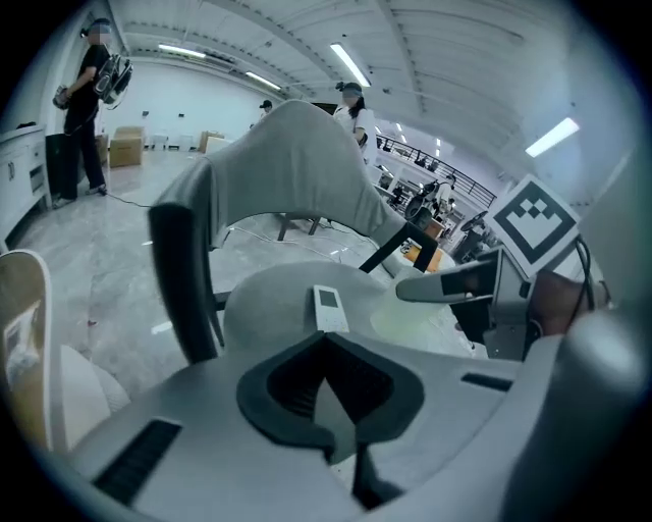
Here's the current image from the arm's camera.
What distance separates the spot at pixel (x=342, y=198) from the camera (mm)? 429mm.
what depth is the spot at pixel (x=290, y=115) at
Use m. 0.247m.
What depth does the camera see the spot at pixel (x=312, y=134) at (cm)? 30.5cm.
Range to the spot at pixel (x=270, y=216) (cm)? 156.0cm.
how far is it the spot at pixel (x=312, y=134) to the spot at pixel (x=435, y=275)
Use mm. 380mm.
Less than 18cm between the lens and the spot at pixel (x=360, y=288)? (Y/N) N.
